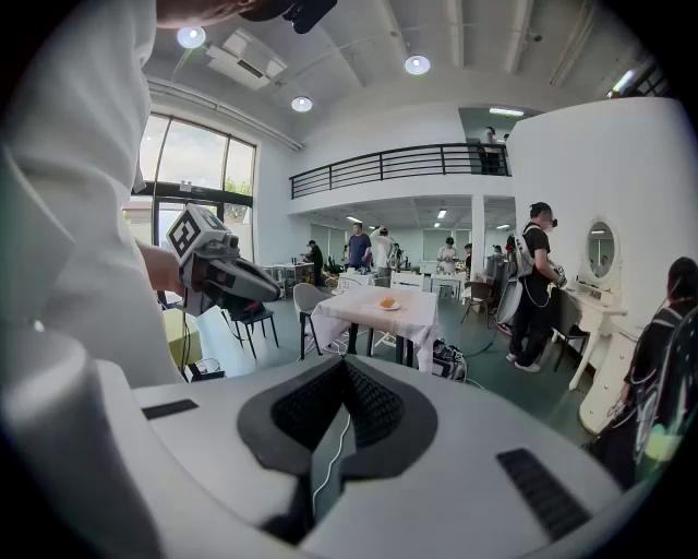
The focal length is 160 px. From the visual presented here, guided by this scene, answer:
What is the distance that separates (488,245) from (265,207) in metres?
7.556

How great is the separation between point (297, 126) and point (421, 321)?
7.277 m

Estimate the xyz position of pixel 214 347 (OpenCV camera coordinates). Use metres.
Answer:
(-1.707, 0.903, 1.661)

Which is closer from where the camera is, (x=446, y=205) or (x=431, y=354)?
(x=431, y=354)

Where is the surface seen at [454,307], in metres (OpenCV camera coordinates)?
(2.216, 0.642, 3.090)

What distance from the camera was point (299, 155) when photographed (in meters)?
4.904

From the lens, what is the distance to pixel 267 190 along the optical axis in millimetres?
4401

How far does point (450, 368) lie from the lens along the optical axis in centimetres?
112.0

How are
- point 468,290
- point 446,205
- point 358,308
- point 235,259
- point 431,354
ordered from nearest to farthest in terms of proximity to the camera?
point 235,259 < point 431,354 < point 358,308 < point 468,290 < point 446,205

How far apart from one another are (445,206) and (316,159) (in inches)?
169.23

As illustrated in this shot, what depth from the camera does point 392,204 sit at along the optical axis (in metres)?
4.685

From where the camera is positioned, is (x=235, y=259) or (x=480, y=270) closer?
(x=235, y=259)

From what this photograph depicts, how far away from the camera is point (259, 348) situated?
1.751 metres

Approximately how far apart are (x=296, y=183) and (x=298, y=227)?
1.529m

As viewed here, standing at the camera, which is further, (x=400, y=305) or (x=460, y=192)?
(x=460, y=192)

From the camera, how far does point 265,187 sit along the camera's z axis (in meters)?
4.315

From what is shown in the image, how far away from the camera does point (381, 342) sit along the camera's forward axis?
197.8 cm

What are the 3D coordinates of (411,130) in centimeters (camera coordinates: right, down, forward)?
(164.7, -382.0, 331.2)

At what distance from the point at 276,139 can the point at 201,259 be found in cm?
621.6

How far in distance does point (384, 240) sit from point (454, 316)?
6.060 feet

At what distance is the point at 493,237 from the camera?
15.579 feet

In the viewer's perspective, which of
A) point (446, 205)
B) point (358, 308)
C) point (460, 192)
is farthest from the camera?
point (446, 205)

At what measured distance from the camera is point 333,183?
4534 mm
